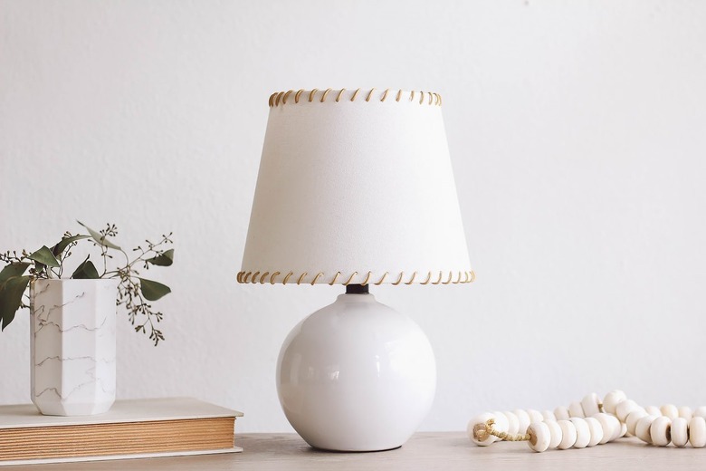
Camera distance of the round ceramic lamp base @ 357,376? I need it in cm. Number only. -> 113.8
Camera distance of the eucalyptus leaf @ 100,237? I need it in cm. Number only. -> 118.3
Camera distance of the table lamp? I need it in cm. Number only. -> 111.1
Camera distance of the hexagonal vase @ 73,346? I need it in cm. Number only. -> 115.2
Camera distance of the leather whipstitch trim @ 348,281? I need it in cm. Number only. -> 110.0
